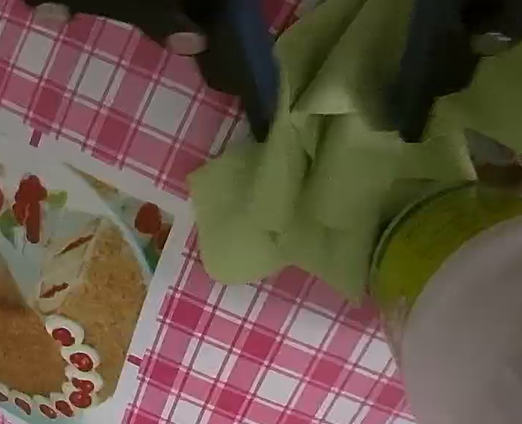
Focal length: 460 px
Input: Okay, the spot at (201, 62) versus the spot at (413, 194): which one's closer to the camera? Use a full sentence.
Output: Out of the spot at (201, 62) and the spot at (413, 194), closest to the camera is the spot at (201, 62).
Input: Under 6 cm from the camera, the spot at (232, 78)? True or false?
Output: False.
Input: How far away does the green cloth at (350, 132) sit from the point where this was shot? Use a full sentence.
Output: The distance between the lens and the green cloth at (350, 132) is 11.8 cm.
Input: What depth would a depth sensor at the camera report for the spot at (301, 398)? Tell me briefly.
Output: The depth of the spot at (301, 398) is 15.2 cm.
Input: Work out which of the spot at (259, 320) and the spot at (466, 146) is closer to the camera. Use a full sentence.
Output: Comparing how far the spot at (259, 320) and the spot at (466, 146) are from the camera, the nearer is the spot at (466, 146).
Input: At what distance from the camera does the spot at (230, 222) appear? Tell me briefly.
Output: The camera depth at the spot at (230, 222) is 13.5 cm.
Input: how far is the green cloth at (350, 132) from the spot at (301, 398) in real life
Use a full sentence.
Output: Measured in 3D, the distance from the spot at (301, 398) to the green cloth at (350, 132) is 9.4 cm.
